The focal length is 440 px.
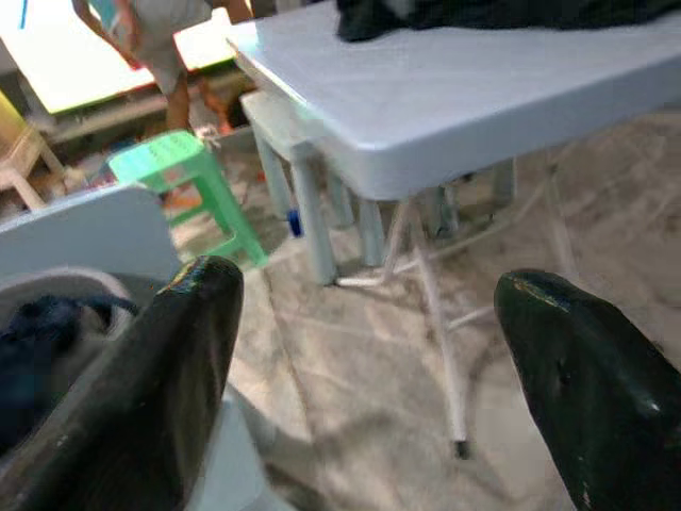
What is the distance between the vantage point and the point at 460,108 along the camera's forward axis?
1.120 ft

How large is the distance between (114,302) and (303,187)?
0.652 meters

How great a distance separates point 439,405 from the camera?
3.031ft

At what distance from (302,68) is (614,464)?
0.525 meters

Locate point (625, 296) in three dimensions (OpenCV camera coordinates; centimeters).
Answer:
(68.7, 10.2, 105.1)

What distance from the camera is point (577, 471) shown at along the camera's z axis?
0.071 m

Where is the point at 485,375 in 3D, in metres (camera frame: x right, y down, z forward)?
(0.314, 0.268, 0.957)

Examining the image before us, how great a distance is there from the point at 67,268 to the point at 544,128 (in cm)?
55.6

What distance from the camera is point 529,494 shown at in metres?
0.781

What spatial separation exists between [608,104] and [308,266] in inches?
40.82

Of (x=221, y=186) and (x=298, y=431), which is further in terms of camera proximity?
(x=221, y=186)

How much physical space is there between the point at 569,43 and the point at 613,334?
46.2cm

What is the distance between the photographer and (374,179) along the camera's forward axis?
1.054ft

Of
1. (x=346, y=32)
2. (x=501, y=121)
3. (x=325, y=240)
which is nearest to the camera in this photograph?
(x=501, y=121)

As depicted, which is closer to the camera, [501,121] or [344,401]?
[501,121]

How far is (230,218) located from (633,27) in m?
1.068

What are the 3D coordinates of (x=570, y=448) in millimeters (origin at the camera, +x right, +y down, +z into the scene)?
(38, 33, 72)

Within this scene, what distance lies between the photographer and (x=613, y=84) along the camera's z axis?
0.357 metres

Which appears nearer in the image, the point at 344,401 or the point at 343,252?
the point at 344,401

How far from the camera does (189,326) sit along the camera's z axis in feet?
0.229

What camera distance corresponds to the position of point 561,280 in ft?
0.283

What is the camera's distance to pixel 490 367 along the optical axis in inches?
38.14

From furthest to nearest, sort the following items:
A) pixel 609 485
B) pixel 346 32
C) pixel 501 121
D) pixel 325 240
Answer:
pixel 325 240, pixel 346 32, pixel 501 121, pixel 609 485
